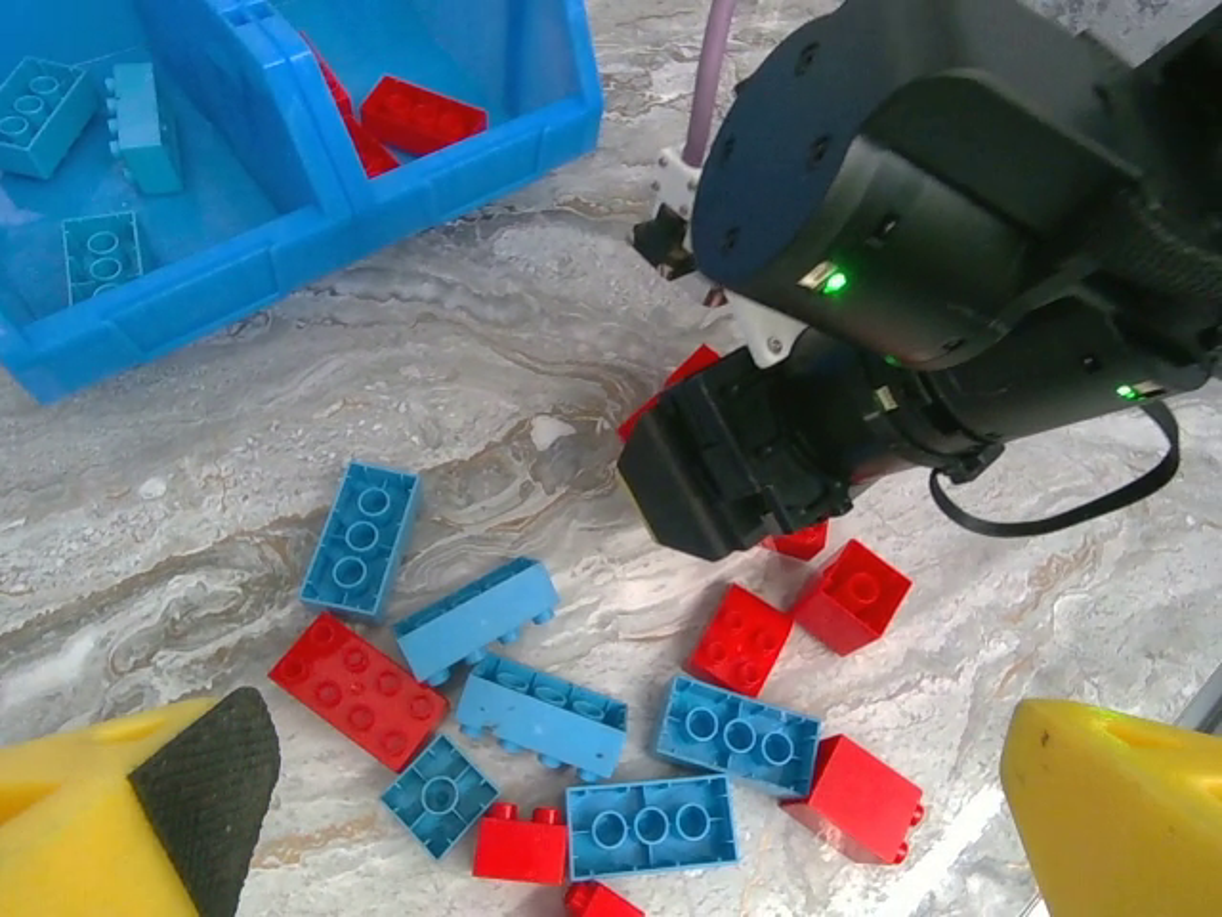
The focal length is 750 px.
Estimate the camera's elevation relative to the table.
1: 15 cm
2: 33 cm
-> 2
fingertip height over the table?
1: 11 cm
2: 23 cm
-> 2
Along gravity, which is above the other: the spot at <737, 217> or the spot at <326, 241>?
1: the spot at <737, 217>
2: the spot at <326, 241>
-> 1
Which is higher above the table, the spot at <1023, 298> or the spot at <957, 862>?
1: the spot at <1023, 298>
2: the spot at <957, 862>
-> 1
